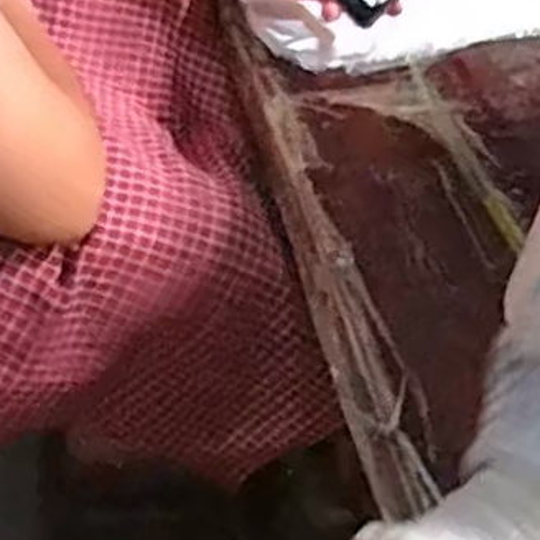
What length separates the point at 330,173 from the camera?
665 millimetres

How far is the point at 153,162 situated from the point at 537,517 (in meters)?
0.442

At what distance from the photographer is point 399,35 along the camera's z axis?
2.502 feet

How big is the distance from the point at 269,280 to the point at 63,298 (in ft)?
0.516

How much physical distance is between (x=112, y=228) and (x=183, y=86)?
21.0 centimetres

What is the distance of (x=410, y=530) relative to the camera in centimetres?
32.0

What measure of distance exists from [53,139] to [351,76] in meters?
0.278

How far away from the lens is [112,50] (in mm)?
803

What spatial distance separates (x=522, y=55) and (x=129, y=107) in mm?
316

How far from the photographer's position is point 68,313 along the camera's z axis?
65.1 centimetres

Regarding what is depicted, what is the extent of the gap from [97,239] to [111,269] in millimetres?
23

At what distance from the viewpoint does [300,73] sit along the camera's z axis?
738 mm

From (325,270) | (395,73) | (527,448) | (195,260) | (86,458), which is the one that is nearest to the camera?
(527,448)

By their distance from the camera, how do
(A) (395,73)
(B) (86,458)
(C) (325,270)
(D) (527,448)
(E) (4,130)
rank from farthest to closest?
(B) (86,458) > (A) (395,73) > (C) (325,270) > (E) (4,130) > (D) (527,448)

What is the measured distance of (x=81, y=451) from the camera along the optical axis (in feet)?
3.318

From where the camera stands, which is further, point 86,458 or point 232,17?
point 86,458

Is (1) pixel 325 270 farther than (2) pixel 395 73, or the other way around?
(2) pixel 395 73

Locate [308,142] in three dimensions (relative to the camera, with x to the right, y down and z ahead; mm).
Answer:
(27, -90, 685)

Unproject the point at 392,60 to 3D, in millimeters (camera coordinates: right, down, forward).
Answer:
(95, -163, 753)

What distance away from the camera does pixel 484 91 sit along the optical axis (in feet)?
2.448

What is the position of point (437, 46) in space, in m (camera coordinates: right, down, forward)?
(0.130, -0.174, 0.759)

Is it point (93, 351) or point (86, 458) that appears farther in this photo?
point (86, 458)

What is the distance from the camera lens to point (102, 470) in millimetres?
1017
